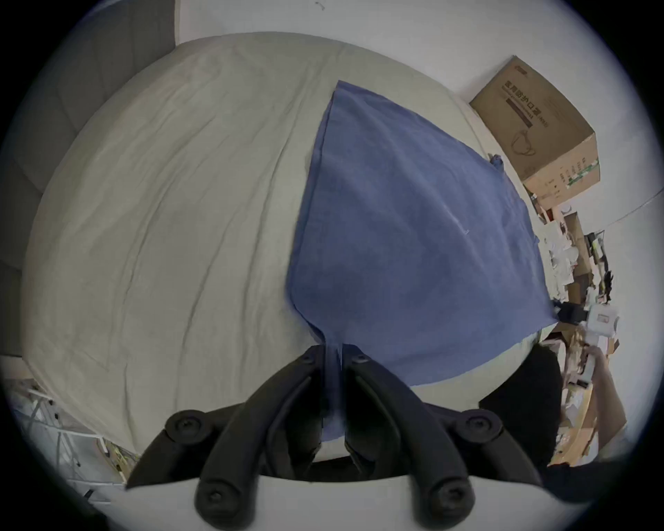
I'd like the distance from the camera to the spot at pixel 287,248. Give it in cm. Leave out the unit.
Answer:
17.4
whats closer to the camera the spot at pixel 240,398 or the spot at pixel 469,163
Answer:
spot at pixel 240,398
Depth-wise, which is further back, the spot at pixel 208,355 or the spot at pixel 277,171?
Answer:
spot at pixel 277,171
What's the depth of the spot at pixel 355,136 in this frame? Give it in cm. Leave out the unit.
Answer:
23.1
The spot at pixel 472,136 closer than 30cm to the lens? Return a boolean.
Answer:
false
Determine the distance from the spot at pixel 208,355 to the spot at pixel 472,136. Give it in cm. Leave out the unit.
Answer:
79.8
